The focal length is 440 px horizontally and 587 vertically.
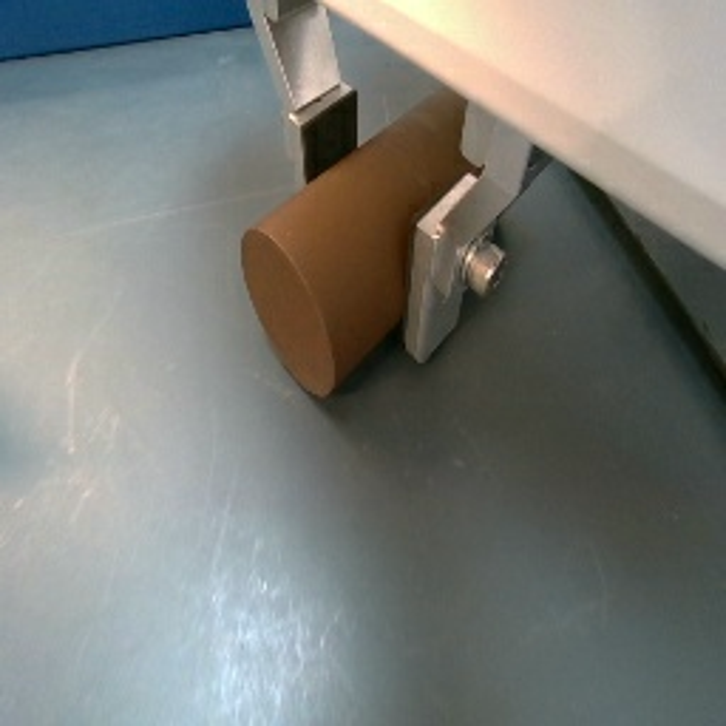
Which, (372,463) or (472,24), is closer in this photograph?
(472,24)

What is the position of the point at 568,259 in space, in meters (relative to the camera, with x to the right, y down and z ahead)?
(0.080, -0.029, 0.166)

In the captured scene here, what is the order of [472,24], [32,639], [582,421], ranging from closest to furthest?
[472,24], [32,639], [582,421]

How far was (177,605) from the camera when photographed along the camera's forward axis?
0.109 metres

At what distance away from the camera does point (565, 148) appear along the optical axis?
67 millimetres

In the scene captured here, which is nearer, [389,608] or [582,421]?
[389,608]

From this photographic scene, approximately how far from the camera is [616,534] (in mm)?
118

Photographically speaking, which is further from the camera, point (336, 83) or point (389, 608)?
point (336, 83)

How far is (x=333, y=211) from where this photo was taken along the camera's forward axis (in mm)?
122

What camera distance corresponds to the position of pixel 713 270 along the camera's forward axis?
0.141 metres

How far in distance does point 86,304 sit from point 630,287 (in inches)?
7.62

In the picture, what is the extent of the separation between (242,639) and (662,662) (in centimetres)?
10.0

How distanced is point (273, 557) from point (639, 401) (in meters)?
0.116

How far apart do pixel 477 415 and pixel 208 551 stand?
3.22 inches

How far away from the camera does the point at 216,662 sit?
103 millimetres

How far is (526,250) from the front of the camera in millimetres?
168

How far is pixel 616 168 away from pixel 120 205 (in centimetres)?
17.7

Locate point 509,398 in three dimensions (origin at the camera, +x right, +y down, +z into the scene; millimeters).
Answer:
(48, 8, 137)

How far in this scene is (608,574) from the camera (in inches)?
4.44

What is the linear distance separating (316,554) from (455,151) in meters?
0.101

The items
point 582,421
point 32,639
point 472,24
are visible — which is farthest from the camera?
point 582,421

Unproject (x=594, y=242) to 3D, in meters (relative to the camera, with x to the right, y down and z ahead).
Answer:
(0.093, -0.035, 0.170)

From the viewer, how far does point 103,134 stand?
19.9 cm
